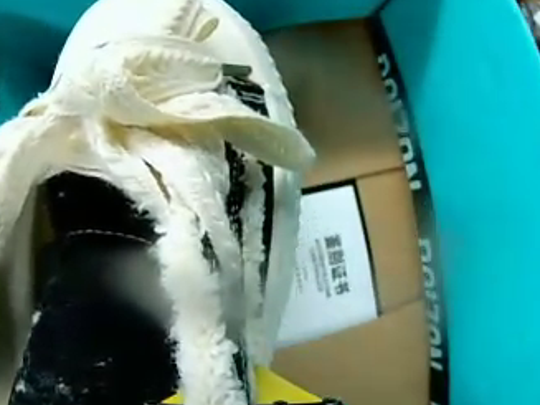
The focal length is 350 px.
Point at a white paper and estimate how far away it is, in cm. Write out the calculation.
Location: (332, 296)
Opposite edges: (307, 194), (329, 332)
Size in pixels = sqrt((329 - 307)^2 + (332 - 194)^2) = 140 px
Real size: about 11.0 cm
Distance = focal length * real size / size in pixels = 350 * 11.0 / 140 = 27.5 cm
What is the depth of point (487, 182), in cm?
17.6
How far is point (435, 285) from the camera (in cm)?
24.7
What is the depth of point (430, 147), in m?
0.221
